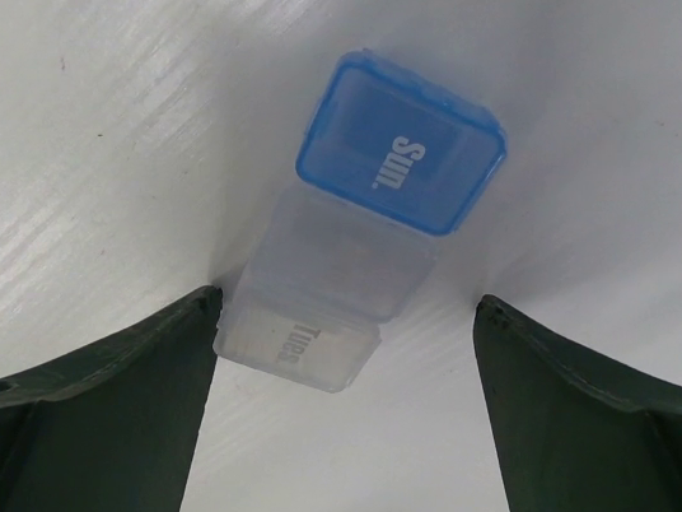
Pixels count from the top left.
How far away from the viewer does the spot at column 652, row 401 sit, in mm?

68 mm or so.

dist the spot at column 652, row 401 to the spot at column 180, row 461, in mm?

They're about 100 mm apart.

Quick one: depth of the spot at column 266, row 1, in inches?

Around 4.2 in.

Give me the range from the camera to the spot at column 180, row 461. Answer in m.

The camera is 0.120 m from the spot at column 180, row 461.

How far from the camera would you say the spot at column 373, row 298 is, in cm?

Looks like 15.1 cm.

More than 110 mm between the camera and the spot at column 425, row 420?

Yep.

